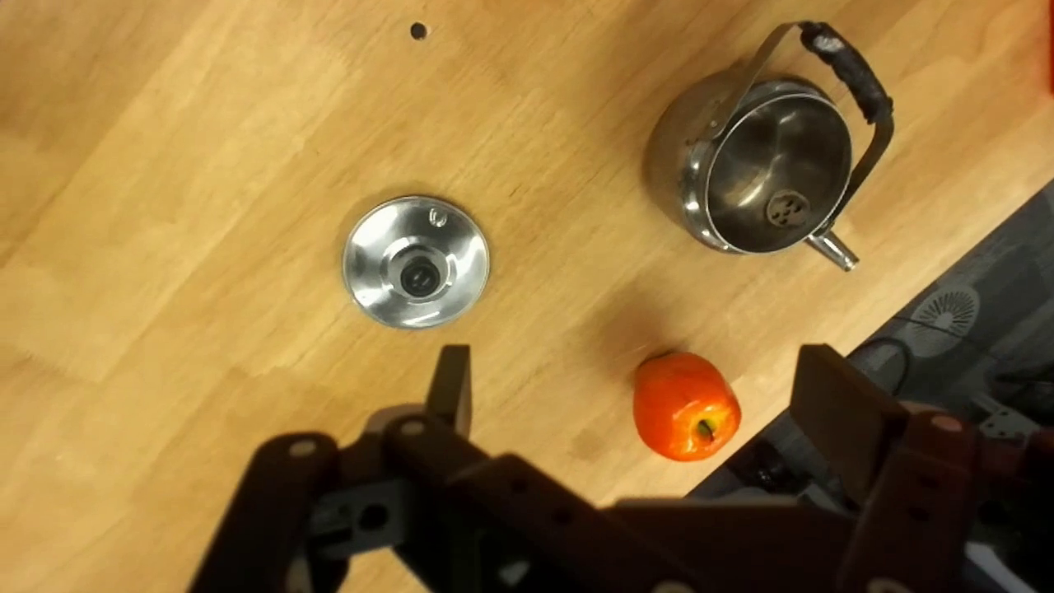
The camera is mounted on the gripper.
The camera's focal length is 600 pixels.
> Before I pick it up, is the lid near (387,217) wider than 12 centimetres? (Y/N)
N
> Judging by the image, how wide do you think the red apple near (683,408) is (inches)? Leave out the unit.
2.9
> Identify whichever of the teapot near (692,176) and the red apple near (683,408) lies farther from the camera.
red apple
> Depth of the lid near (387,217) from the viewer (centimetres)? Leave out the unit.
37.6
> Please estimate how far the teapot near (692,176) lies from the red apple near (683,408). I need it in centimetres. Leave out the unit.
16.2
